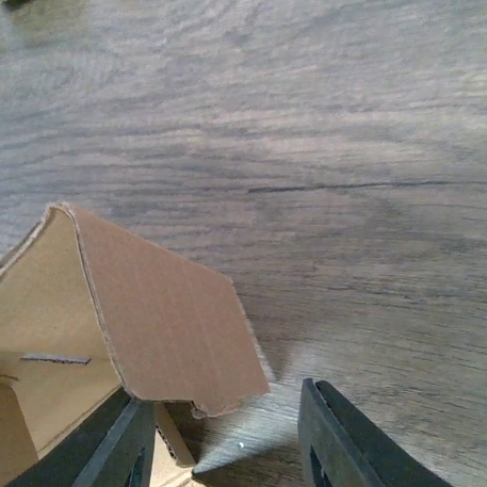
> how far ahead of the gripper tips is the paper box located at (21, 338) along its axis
2.5 cm
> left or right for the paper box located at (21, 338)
left
